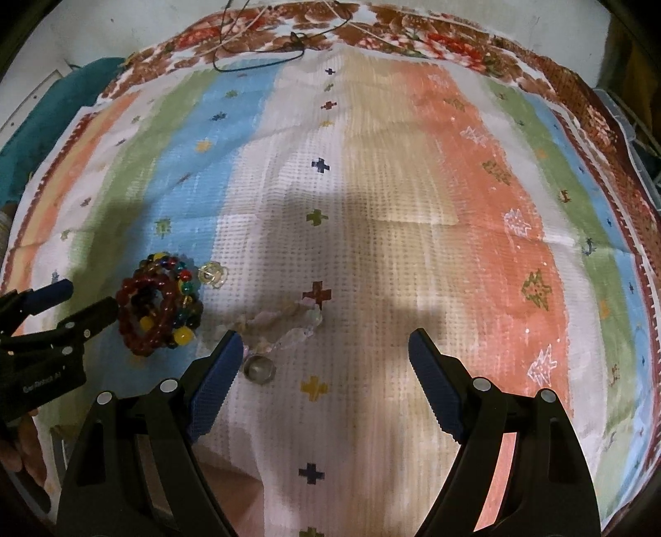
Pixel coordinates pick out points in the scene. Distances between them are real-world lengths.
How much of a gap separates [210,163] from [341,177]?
134 mm

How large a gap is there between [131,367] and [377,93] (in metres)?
0.403

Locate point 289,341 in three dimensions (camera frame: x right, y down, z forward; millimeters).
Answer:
(-25, 44, 153)

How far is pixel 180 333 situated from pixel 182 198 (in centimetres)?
12.6

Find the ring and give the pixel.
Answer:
[259, 369]

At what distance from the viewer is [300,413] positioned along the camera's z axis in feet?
0.442

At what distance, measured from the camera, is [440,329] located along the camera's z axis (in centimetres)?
15.6

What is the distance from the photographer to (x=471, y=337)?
153 millimetres

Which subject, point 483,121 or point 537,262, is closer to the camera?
point 537,262

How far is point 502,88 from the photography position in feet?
1.074

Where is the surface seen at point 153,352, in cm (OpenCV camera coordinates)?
(-13.1, 6.1, 14.8)

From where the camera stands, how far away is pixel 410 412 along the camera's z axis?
0.134 meters

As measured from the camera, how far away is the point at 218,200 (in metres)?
0.199

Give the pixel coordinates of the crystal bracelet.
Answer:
(285, 326)

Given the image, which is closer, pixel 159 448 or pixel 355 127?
pixel 159 448

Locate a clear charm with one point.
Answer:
(213, 274)

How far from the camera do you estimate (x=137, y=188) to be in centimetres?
21.6

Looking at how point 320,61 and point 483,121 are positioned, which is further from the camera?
point 320,61

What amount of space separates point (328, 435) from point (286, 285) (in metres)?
0.100

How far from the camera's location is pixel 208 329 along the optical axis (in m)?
0.157
